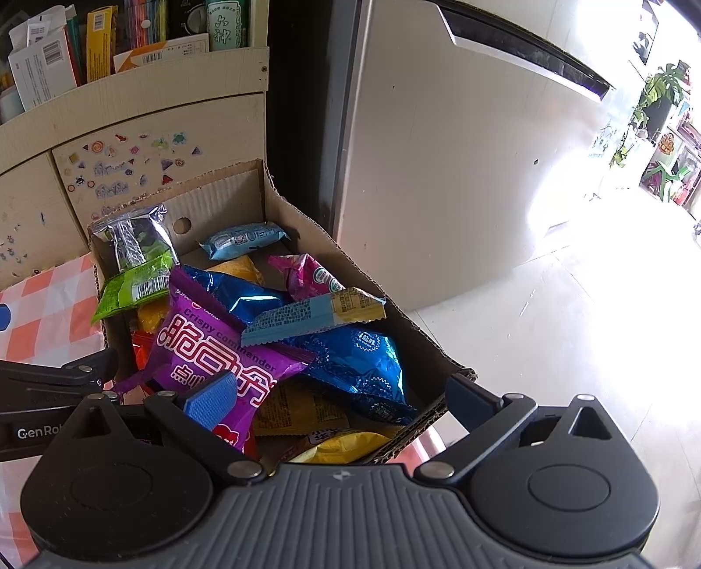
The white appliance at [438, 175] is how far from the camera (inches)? 15.3 in
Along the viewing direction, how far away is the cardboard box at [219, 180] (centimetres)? 29.2 cm
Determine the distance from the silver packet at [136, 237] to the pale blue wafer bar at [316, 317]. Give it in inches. 7.8 in
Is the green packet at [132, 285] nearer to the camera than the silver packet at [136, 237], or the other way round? the green packet
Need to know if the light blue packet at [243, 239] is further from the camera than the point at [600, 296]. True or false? false
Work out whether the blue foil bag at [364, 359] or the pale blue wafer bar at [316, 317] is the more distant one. the blue foil bag
